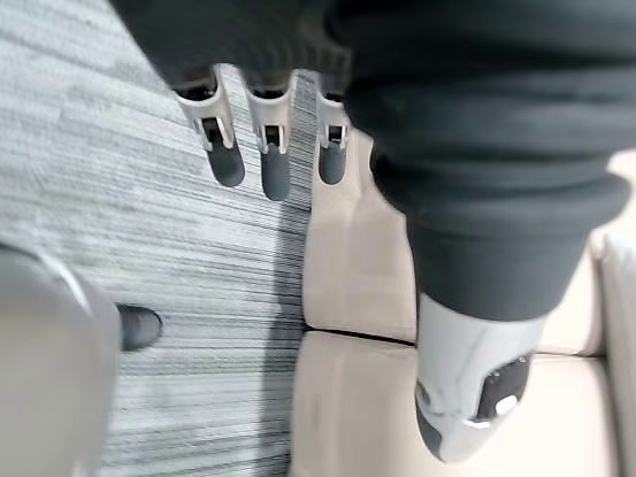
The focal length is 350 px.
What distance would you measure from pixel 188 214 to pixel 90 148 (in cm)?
15.8

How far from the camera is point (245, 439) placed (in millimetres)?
574

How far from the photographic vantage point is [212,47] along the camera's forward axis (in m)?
0.077

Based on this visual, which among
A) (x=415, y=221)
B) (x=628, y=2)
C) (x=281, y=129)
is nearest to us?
(x=628, y=2)

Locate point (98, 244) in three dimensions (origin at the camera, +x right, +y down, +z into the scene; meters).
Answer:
(-0.315, 0.009, 0.514)

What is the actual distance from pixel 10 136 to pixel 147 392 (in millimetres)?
397

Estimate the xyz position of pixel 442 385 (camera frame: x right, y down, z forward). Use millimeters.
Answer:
(31, 37, 84)

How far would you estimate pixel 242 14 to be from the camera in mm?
66

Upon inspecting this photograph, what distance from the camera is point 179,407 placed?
0.536 metres

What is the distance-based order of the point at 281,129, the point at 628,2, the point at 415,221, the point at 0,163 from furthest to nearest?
1. the point at 0,163
2. the point at 281,129
3. the point at 415,221
4. the point at 628,2

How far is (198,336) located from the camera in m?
0.564

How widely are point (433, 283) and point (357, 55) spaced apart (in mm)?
44

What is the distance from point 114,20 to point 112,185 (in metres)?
0.266

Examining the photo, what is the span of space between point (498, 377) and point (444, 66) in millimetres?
66

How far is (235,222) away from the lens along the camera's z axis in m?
0.622

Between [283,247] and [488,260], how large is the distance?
0.606 metres

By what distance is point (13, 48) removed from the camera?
50.4 centimetres

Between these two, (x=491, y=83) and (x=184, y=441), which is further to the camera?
(x=184, y=441)

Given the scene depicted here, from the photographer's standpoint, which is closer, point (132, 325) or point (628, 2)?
point (628, 2)

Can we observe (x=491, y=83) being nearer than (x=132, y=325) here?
Yes

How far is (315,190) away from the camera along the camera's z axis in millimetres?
646

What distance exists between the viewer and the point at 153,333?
1.712 ft

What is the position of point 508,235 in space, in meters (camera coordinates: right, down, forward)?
(0.032, -0.001, 0.058)
